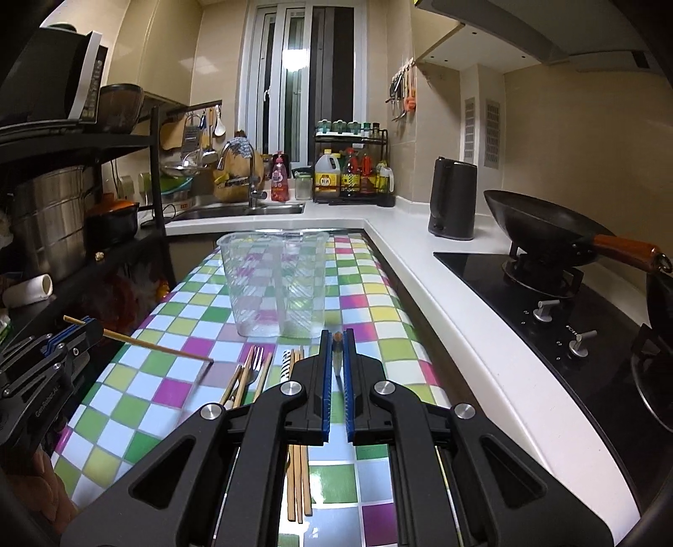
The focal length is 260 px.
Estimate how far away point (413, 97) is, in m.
0.868
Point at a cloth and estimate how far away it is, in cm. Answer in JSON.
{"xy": [379, 303], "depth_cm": 47.9}
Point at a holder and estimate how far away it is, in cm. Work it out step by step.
Pixel: (273, 286)
Opposite edges: (226, 285), (325, 285)
Apparent span = 325 - 226 = 99 px
Actual span ~ 14.7 cm
Distance from the camera = focal length * actual span / apparent span = 260 * 14.7 / 99 = 38.6 cm
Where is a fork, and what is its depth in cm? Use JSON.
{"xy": [255, 366], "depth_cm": 32.9}
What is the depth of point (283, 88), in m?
1.269
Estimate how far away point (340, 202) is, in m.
1.268
